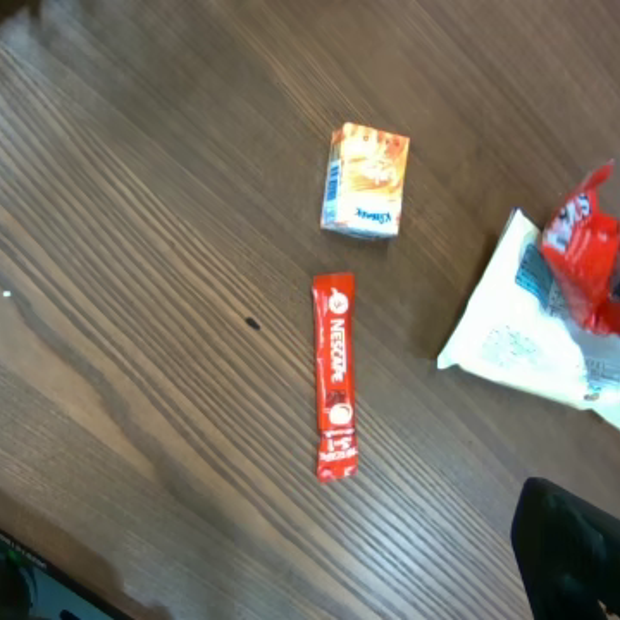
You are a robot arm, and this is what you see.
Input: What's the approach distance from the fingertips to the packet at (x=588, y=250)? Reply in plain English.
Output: Measured along the approach axis, the fingertips are short of the packet at (x=588, y=250) by 309 mm.
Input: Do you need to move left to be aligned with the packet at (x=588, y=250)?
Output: Nope
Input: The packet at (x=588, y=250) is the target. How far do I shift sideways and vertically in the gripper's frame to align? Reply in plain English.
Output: To center the packet at (x=588, y=250) on the tool axis, the gripper moves 255 mm right and 65 mm down.
